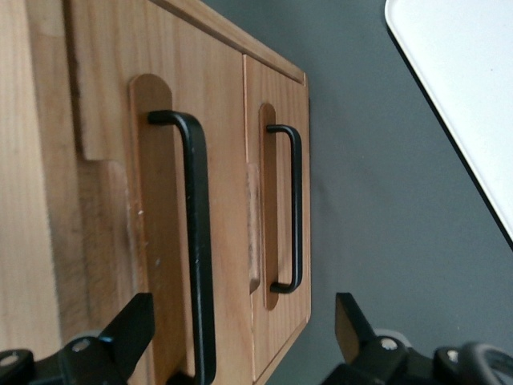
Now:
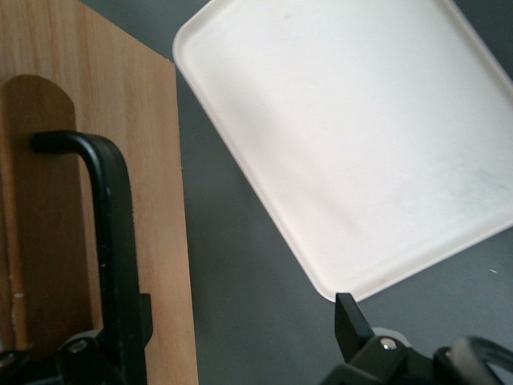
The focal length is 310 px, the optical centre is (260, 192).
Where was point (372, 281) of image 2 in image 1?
out of view
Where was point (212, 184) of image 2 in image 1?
[409, 156]
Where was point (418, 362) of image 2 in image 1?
on the gripper
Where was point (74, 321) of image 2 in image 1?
moved
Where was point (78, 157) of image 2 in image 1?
moved
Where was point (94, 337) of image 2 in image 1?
on the gripper
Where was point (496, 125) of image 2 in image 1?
out of view
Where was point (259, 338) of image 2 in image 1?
[443, 323]
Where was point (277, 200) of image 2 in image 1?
[495, 180]
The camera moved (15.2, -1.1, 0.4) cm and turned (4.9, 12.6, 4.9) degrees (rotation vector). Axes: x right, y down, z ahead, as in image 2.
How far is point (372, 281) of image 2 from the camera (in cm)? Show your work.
Match in image 1: out of view, so can't triangulate
Estimated depth ≈ 34.9 cm
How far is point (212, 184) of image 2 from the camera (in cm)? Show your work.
Match in image 1: (409, 156)
Lens distortion: small
With the camera's turn undone = (409, 156) rotated by (-4.9, -12.6, -4.9) degrees = (329, 176)
Parallax in x = 329 - 212 = 117 px
Pixels from centre = 329 - 260 = 69 px
Depth = (focal length × move right - pixels from centre × move ahead) / parallax = (310 × 15.2 - 69 × 0.4) / 117 = (4712 - 27.6) / 117 = 4684.4 / 117 = 40.0 cm
